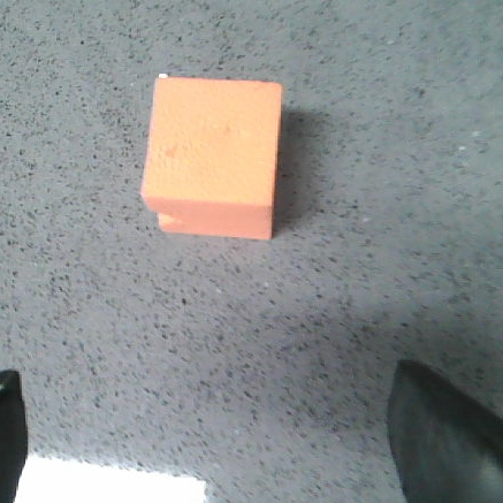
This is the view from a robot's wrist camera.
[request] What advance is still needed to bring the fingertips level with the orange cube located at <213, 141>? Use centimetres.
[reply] 16.0 centimetres
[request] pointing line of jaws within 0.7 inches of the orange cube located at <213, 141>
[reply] nope
